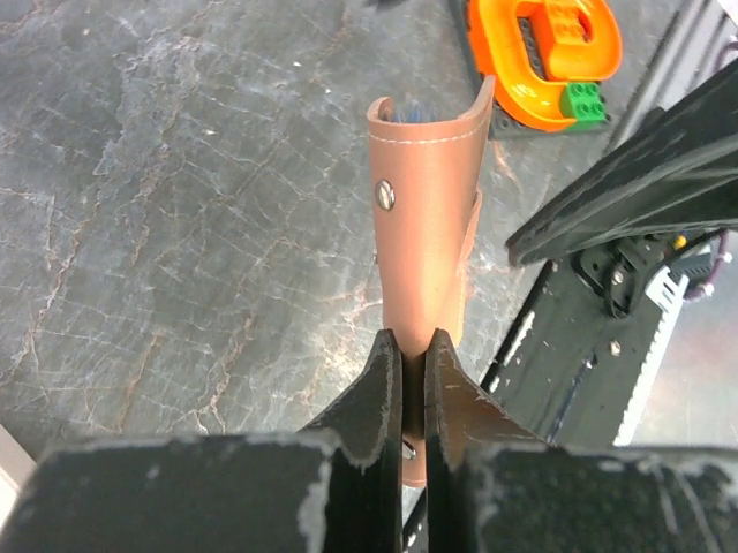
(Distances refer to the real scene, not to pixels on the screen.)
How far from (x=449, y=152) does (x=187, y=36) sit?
25.0 cm

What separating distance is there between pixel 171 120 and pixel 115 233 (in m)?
0.069

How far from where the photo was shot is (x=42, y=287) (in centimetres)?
24.7

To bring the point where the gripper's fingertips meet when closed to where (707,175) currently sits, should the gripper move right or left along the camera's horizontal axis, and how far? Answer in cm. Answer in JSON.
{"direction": "right", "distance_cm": 5.3}

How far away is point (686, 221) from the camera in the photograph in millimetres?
110

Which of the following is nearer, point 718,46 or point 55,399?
point 55,399

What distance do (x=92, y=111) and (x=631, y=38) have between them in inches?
17.71

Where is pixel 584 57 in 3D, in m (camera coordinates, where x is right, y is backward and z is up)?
(0.169, -0.375, 0.173)

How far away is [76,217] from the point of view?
25.7 centimetres

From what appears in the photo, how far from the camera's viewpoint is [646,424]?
367mm

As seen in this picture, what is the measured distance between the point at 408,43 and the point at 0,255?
0.882 ft

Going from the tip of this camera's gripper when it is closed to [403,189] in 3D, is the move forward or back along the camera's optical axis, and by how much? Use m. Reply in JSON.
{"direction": "back", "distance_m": 0.043}

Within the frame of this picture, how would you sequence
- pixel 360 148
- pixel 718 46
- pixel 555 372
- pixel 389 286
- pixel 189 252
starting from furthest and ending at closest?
1. pixel 718 46
2. pixel 555 372
3. pixel 360 148
4. pixel 189 252
5. pixel 389 286

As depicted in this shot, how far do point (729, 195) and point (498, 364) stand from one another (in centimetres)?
23.8

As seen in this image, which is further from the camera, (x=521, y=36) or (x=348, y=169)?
(x=521, y=36)

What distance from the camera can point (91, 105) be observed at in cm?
26.8

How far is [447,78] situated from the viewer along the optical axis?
1.165 feet

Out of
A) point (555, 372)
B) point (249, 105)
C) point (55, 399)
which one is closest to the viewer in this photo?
point (55, 399)

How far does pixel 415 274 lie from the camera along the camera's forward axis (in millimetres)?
114

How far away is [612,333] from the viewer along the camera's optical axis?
0.369 meters

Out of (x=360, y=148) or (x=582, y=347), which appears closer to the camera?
(x=360, y=148)

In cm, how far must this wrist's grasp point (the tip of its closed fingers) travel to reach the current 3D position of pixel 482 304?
19.6

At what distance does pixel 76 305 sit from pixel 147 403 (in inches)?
2.24

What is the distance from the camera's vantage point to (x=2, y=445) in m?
0.227

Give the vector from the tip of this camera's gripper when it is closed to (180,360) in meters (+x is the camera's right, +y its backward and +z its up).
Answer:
(-0.109, -0.114, -0.023)

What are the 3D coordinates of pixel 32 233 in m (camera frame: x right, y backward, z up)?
(-0.156, -0.250, 0.020)

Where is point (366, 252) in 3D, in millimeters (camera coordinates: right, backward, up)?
(-1, -310, 15)
